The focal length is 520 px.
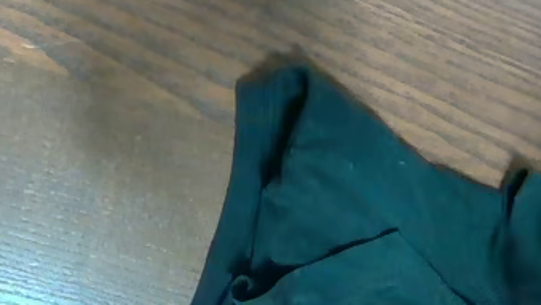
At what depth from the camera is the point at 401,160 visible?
32.1 centimetres

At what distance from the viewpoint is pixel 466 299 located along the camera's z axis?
328 mm

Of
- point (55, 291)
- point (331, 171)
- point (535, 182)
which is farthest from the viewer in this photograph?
point (535, 182)

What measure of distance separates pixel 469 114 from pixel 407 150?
4.9 cm

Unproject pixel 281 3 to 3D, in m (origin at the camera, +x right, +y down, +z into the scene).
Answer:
(0.005, -0.086, 0.305)

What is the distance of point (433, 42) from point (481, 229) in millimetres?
118

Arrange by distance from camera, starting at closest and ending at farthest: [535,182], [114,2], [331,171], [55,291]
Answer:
[55,291], [114,2], [331,171], [535,182]

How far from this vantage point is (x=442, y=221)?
32.7 centimetres

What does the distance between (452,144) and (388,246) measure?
0.075 meters

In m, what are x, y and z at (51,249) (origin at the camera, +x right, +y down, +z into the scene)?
(-0.113, 0.050, 0.254)

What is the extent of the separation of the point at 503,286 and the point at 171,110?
22.9cm

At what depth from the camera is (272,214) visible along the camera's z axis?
29.3cm

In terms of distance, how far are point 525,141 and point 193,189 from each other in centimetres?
21.4

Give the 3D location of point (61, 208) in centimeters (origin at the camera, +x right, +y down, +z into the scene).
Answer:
(-10.9, 2.9, 25.7)

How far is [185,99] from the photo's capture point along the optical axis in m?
0.283

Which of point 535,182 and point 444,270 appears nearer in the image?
point 444,270

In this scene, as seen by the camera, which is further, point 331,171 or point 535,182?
point 535,182

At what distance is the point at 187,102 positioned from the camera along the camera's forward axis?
28.3 cm

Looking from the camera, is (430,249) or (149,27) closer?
(149,27)

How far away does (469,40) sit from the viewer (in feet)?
1.125

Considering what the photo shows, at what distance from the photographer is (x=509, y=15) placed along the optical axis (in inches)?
13.92

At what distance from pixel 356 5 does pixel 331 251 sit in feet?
0.479

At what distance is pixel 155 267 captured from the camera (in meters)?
0.270
